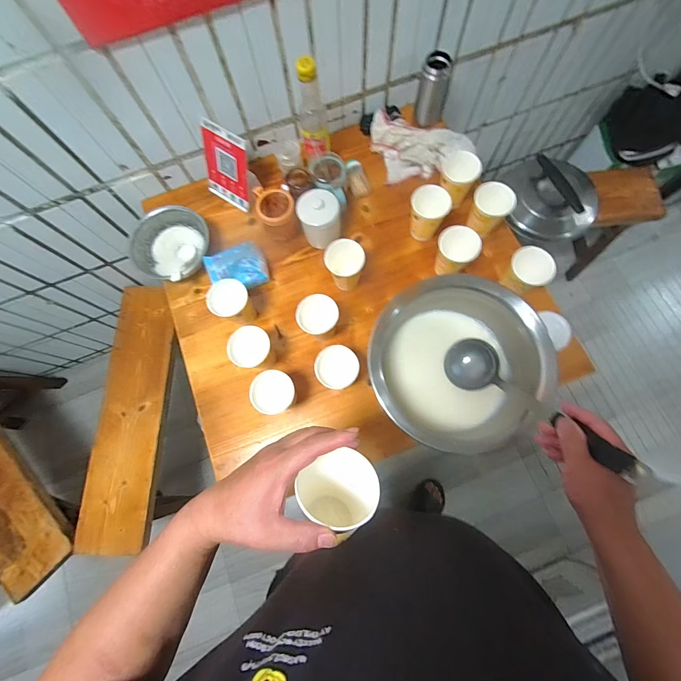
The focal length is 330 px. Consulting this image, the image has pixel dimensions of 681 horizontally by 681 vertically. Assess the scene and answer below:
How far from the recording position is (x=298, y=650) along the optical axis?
22.9cm

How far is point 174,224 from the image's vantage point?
2.640ft

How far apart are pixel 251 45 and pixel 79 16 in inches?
10.55

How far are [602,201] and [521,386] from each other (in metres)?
0.954

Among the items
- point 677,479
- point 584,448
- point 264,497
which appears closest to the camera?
point 264,497

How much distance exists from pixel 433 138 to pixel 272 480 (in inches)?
32.62

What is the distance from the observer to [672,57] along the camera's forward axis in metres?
0.995

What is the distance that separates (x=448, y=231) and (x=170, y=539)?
2.101 ft

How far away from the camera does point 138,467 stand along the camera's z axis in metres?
0.943

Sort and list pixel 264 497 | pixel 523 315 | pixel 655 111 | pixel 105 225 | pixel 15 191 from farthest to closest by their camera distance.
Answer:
pixel 655 111, pixel 105 225, pixel 15 191, pixel 523 315, pixel 264 497

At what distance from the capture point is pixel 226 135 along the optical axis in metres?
0.685

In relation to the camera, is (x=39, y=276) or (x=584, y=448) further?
(x=39, y=276)

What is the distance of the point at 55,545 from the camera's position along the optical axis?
904 millimetres

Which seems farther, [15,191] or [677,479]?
[677,479]

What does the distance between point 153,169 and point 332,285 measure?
0.510 m

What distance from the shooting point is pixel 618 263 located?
139.8 centimetres

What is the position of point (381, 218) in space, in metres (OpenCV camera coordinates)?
(0.099, -0.298, 0.803)

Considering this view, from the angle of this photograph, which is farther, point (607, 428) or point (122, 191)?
point (122, 191)

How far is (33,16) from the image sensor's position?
486mm

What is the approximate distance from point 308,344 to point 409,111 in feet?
2.171

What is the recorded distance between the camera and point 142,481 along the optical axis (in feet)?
3.046

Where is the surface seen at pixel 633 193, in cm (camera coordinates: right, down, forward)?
(96.4, -48.4, 108.5)

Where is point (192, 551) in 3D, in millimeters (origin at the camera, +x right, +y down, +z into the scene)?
(-130, 187, 291)
